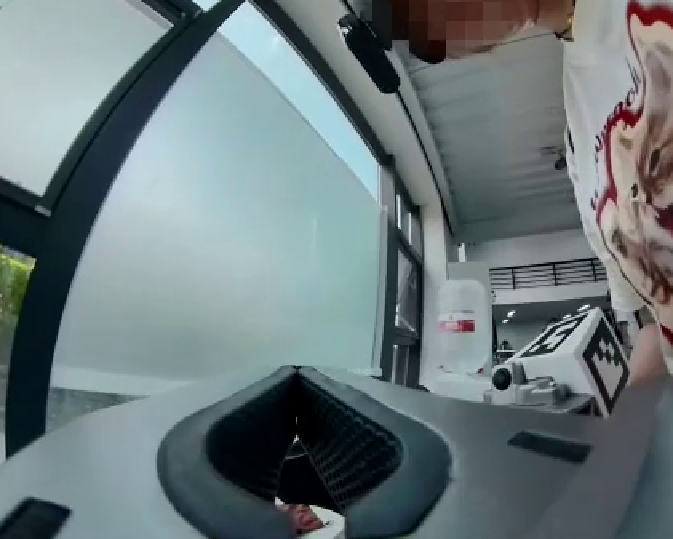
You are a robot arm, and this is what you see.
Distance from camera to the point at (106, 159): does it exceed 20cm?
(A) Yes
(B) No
A
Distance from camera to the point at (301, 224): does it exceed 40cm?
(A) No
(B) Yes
B
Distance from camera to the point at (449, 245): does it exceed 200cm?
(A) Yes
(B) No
A
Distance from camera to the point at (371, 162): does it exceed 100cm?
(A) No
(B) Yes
B
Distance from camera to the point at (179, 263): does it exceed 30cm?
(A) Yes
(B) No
A
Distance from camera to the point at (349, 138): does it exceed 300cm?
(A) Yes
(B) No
B
